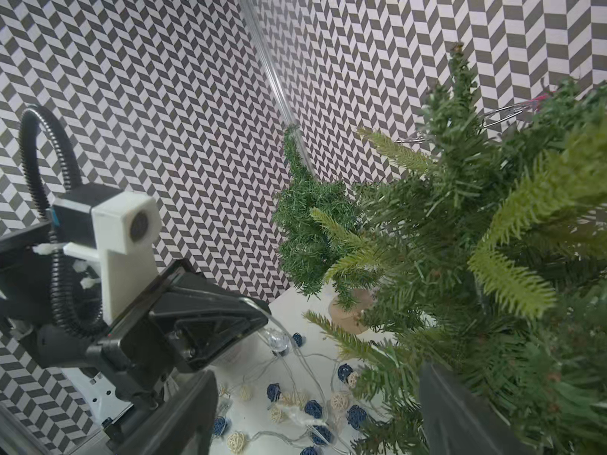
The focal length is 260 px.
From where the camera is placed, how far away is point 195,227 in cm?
78.3

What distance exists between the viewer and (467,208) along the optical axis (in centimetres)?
17.1

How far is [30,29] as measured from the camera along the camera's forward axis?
1.763 feet

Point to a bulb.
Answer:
(275,339)

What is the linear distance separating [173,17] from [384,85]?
0.61 m

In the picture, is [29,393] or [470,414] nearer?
[470,414]

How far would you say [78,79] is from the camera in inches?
23.28

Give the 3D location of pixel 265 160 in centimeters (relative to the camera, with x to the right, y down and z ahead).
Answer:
(-13.7, -22.1, 90.5)

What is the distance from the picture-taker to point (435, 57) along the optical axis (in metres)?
0.52

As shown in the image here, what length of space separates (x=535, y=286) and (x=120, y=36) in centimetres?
91.2

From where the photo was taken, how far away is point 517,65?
0.44 m

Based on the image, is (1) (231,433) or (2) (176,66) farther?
(2) (176,66)

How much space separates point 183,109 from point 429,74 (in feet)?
2.11

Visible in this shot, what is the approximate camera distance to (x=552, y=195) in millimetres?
130

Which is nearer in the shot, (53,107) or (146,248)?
(146,248)

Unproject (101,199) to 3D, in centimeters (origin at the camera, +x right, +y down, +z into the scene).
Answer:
(-12.6, -1.6, 15.0)

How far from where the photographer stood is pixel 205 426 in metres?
0.08

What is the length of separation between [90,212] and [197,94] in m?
0.74
